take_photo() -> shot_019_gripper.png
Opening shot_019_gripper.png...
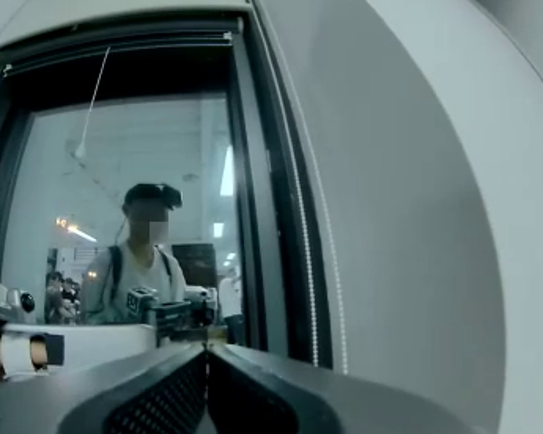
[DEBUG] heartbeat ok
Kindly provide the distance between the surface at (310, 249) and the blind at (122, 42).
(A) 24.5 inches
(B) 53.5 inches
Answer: A
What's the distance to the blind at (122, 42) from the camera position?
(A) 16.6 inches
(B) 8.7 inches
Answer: A
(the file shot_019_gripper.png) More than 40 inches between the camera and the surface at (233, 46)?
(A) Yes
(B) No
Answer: B
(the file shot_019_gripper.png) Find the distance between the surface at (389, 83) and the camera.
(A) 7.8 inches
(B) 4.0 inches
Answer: A
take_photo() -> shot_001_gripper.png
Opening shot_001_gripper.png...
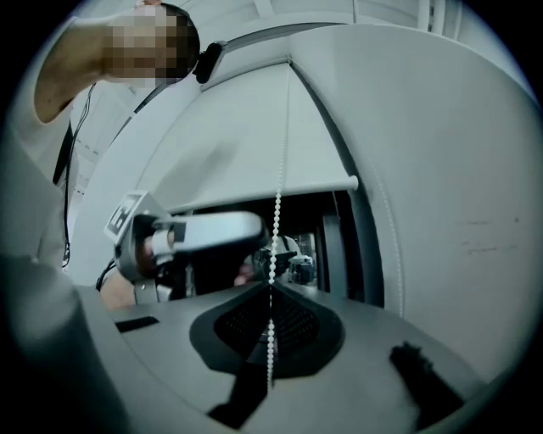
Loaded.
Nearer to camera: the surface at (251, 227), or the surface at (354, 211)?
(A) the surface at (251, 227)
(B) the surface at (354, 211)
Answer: A
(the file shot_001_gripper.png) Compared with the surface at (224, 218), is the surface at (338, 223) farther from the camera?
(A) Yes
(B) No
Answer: A
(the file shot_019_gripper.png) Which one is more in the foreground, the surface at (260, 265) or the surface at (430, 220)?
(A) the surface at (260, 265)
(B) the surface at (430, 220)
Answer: B
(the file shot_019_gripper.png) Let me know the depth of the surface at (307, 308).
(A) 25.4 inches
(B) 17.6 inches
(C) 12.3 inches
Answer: C
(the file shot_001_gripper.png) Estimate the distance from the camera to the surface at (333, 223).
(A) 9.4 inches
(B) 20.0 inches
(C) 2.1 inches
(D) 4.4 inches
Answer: A
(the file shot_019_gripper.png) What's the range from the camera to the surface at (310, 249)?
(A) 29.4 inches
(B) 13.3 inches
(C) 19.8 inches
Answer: B
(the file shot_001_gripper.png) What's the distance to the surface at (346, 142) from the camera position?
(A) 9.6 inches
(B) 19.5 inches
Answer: A
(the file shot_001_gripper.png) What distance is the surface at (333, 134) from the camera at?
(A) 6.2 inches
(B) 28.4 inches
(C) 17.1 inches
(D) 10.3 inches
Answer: D
